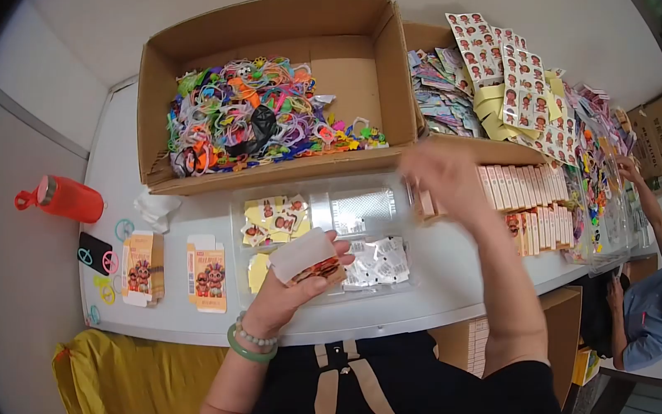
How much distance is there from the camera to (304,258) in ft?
0.856

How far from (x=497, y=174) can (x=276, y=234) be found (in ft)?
1.453

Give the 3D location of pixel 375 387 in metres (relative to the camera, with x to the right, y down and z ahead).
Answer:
(0.051, 0.215, 0.246)

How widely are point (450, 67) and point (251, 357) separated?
2.185 feet

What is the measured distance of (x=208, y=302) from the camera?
1.370ft

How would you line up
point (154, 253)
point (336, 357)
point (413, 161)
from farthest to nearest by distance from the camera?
1. point (154, 253)
2. point (336, 357)
3. point (413, 161)

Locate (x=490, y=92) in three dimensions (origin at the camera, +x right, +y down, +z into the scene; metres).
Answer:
(0.305, -0.229, 0.387)

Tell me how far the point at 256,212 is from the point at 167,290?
254 mm

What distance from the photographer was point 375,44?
438 mm

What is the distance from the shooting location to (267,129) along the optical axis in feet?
1.255

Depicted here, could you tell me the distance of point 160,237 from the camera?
433mm

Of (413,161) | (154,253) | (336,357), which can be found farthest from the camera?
(154,253)

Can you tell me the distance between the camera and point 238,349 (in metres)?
0.295

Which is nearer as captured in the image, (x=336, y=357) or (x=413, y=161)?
(x=413, y=161)

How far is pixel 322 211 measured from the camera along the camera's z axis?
1.407 feet

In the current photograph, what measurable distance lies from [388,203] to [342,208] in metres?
0.088

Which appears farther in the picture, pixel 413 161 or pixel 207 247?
pixel 207 247

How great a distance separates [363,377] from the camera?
266 mm

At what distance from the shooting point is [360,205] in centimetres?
47.4

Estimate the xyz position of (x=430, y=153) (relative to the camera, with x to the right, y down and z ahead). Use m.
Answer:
(0.102, -0.056, 0.247)

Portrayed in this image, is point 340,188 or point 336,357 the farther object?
point 340,188

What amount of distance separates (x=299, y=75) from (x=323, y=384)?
511mm

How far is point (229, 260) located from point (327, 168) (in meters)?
0.253
